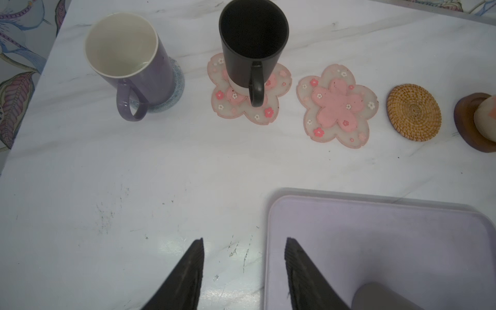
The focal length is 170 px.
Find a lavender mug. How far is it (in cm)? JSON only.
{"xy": [150, 72], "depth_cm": 21.6}
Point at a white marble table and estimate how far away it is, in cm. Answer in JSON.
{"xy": [107, 188], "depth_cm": 26.2}
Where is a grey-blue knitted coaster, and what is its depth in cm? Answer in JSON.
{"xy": [176, 91], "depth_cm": 29.5}
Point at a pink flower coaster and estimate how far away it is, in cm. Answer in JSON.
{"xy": [223, 106], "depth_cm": 30.1}
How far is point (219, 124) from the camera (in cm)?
29.4
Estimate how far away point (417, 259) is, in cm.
27.2
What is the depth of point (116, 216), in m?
0.255
